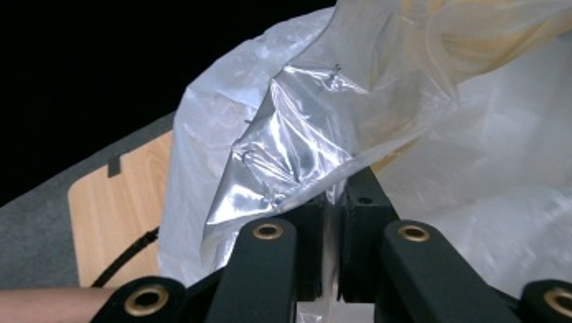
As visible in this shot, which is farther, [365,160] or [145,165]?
[145,165]

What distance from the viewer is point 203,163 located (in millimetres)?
186

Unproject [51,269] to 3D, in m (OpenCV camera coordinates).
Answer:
(-0.868, 0.401, 1.329)

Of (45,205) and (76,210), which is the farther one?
(45,205)

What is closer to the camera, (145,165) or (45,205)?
(145,165)

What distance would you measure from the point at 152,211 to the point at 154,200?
0.80 inches

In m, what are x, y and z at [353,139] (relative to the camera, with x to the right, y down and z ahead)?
(0.020, -0.007, 0.107)

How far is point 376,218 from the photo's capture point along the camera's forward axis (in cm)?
7.9

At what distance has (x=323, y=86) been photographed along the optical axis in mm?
119

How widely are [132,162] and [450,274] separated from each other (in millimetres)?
597

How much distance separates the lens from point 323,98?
0.381 ft

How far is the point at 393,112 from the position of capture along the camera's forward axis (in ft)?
0.385

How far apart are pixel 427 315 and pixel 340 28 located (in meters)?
0.108

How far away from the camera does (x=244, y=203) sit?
9.9 cm

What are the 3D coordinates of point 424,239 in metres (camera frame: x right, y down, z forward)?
(0.028, 0.016, 0.071)

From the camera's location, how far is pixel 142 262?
0.455m

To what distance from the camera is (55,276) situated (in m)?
1.305

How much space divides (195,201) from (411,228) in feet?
0.358

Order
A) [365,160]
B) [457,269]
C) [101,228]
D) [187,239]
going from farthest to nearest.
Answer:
[101,228] > [187,239] > [365,160] > [457,269]

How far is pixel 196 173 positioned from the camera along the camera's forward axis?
0.567 feet

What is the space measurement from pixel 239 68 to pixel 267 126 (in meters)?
0.136

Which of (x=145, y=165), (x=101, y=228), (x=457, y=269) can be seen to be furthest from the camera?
(x=145, y=165)

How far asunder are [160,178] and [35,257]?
1195 mm
